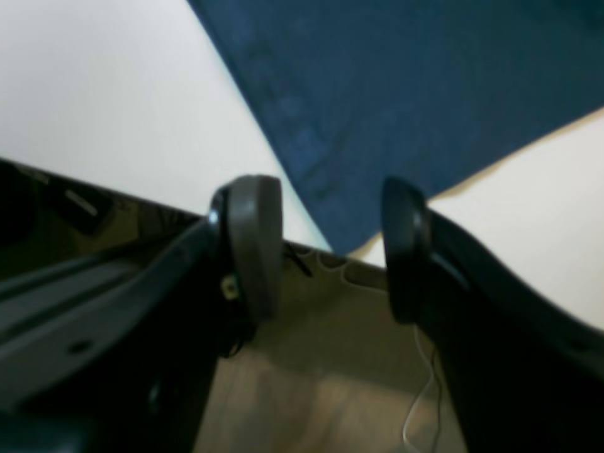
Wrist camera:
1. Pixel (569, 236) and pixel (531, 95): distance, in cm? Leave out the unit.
6.7
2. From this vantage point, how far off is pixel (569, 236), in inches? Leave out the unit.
5.9
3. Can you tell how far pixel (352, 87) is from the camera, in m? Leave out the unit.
0.148
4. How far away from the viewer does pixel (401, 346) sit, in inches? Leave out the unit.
34.8
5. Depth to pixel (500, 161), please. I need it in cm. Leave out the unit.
14.9
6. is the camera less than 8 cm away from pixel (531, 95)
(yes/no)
no
